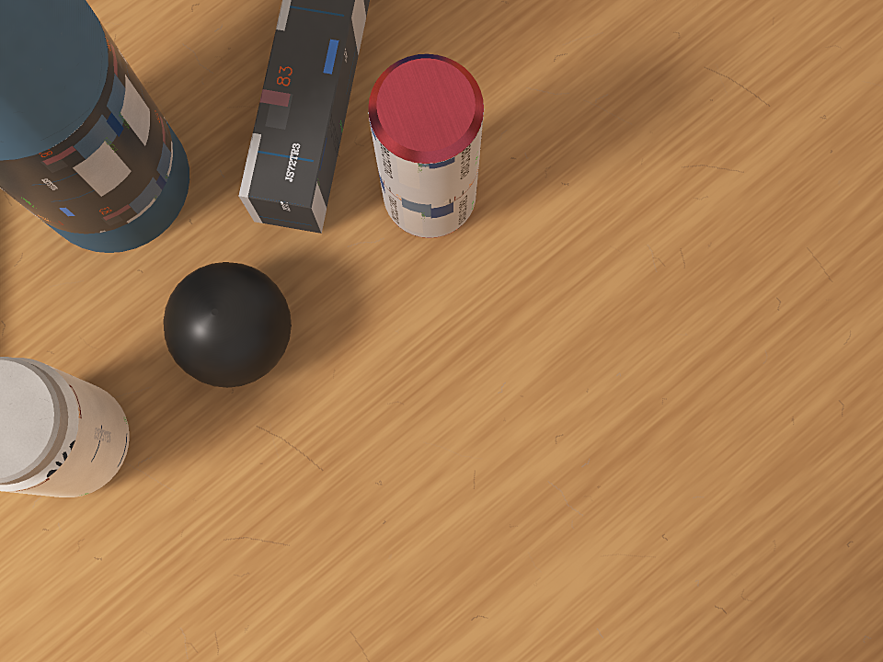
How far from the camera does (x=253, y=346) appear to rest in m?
0.552

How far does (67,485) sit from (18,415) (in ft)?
0.210

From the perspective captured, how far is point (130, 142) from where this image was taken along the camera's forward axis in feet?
1.709

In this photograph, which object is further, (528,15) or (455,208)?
(528,15)

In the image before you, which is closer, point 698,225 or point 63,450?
point 63,450

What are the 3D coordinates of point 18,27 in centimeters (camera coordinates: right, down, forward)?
(-15.3, -11.0, 39.3)

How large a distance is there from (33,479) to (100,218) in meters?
0.139

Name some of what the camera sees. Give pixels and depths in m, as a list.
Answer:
- can [427, 142]: 0.490 m

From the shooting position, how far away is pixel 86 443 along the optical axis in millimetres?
527

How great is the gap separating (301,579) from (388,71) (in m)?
0.273

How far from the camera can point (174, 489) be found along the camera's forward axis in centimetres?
59.5

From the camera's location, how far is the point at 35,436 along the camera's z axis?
49.1cm

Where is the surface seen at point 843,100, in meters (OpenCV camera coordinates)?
(0.235, -0.135, 0.636)

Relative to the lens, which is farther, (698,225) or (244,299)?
(698,225)

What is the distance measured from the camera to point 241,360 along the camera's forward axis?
0.553 metres

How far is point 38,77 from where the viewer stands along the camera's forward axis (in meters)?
0.421

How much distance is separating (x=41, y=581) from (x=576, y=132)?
38.9cm

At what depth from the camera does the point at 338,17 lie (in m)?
0.593
